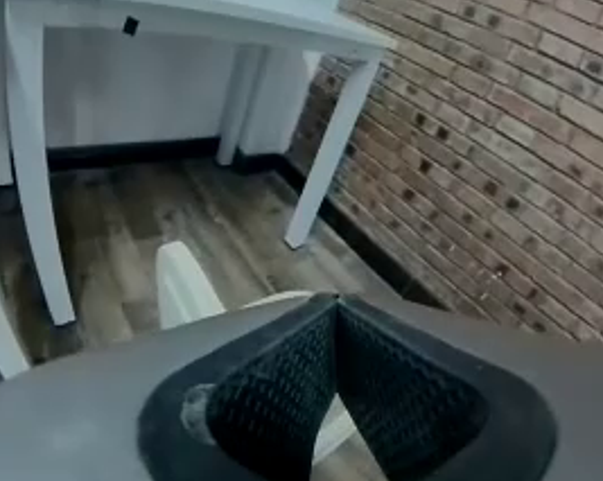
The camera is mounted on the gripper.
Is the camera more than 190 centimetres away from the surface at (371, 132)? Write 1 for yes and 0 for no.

0

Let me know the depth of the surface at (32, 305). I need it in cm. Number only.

76.9

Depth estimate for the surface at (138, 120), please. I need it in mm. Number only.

1136

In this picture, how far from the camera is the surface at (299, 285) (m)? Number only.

1.113

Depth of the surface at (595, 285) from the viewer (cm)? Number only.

73.3

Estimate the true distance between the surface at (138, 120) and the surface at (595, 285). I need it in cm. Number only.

150.8

